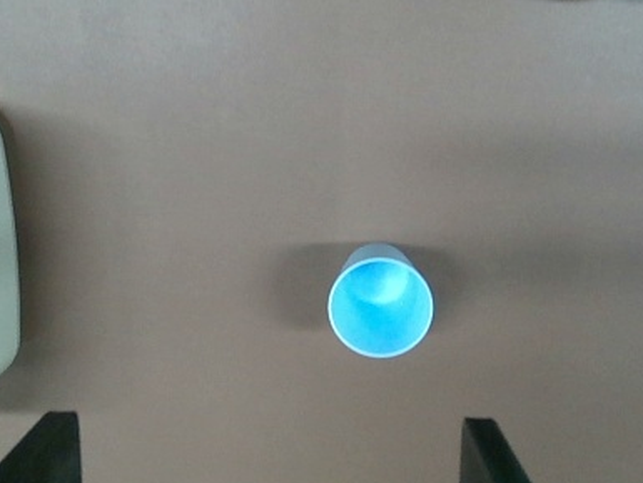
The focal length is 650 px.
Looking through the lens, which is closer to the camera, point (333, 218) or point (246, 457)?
point (333, 218)

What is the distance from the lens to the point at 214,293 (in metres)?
0.568

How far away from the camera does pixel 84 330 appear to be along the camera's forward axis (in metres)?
0.578

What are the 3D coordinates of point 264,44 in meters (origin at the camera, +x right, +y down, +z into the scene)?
(-0.046, -0.159, 0.512)

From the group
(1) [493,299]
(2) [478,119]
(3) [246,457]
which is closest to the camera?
(2) [478,119]

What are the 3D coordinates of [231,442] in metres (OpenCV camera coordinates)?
(-0.084, 0.184, 0.606)

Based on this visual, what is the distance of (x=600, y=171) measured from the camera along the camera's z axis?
53.7 cm

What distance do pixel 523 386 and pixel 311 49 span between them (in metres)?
0.349

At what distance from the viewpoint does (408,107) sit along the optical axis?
1.720ft

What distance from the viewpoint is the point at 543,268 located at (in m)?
0.559

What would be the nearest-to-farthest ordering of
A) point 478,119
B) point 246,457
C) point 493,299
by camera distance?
1. point 478,119
2. point 493,299
3. point 246,457

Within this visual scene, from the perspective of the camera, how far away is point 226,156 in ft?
1.759

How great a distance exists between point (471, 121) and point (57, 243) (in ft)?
1.203

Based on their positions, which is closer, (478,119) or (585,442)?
(478,119)

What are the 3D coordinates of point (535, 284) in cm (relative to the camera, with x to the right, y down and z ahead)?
(18.4, 3.7, 56.3)

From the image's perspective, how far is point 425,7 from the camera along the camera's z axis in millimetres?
503

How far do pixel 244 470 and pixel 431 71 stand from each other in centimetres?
39.8

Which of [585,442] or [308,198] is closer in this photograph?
[308,198]

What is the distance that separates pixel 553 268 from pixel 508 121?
0.134 meters

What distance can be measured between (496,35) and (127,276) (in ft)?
1.210

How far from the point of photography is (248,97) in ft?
1.717

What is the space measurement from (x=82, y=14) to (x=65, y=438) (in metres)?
0.446

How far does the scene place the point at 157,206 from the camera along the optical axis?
548mm
